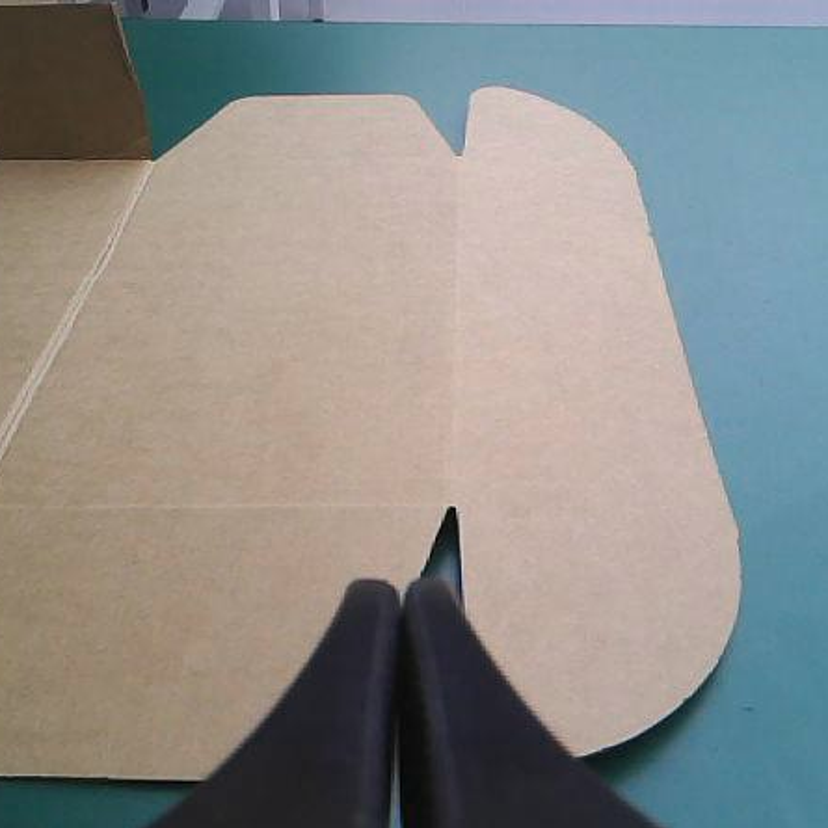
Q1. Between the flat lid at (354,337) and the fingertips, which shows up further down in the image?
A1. the fingertips

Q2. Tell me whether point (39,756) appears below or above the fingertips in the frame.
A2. below

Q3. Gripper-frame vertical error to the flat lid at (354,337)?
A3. 1.9 inches down

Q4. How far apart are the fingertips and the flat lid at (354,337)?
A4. 12.0 inches

